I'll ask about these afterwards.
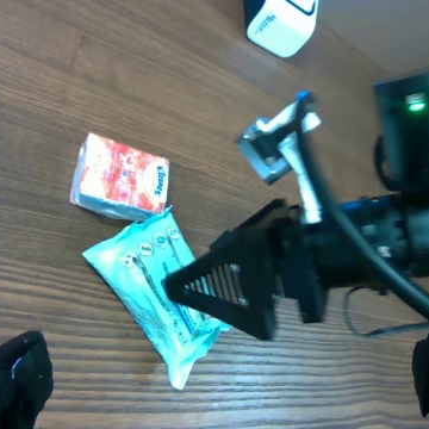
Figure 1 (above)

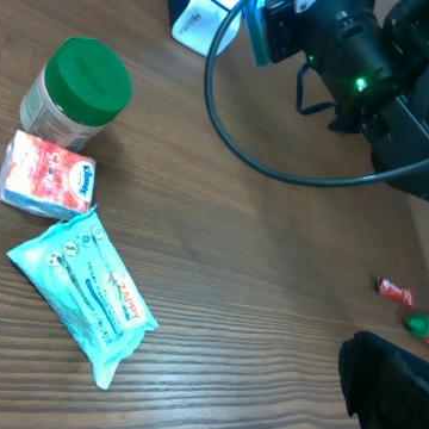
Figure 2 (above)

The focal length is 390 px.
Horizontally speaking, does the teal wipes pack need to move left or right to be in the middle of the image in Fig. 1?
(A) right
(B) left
(A) right
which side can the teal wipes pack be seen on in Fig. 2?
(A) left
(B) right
(A) left
